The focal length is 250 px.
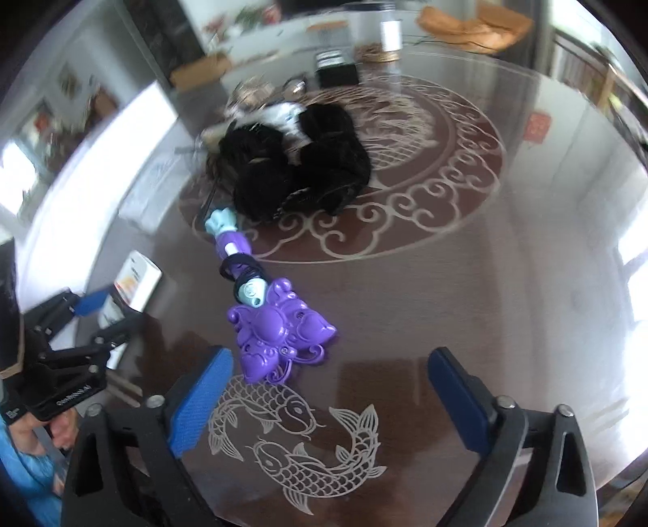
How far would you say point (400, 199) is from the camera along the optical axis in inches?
6.51

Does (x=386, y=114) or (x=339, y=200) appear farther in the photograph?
(x=386, y=114)

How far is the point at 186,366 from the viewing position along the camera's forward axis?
0.146 meters

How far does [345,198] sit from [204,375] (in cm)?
12.4

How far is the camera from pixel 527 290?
0.123 metres

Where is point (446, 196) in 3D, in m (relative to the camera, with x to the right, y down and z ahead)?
(0.086, -0.059, 0.160)

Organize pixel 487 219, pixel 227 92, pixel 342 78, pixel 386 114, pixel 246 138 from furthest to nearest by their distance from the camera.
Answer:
pixel 227 92, pixel 342 78, pixel 386 114, pixel 246 138, pixel 487 219

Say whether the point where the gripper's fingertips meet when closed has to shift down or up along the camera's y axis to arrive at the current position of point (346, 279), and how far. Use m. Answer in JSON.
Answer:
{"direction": "up", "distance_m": 0.036}

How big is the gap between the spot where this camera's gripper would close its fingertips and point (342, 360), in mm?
11

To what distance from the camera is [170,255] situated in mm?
190

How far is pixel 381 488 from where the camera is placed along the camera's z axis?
0.319 ft

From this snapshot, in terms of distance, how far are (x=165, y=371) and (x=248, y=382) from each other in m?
0.085

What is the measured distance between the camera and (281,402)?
0.417ft

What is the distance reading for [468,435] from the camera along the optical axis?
0.211 feet

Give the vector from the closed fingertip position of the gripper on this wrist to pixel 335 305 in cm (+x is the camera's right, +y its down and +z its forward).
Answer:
(0.3, -2.1, 1.5)

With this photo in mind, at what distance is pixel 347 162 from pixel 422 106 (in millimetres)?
168

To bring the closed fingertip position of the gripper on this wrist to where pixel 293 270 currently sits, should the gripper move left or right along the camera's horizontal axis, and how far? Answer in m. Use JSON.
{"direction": "left", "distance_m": 0.023}

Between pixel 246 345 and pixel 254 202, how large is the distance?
0.092 metres

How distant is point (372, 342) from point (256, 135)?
0.178 meters

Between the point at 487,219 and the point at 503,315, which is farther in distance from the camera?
the point at 487,219

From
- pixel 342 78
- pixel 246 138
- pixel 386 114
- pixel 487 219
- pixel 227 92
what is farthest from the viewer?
pixel 227 92

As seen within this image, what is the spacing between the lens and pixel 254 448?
0.386ft

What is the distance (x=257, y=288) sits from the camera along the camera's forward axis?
0.136 m

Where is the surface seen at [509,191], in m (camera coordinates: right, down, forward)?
(0.146, -0.070, 0.153)

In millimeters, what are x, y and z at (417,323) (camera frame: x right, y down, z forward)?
(50, 25, 131)

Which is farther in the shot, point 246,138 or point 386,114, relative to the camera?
point 386,114

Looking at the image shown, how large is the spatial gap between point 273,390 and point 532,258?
0.620 ft
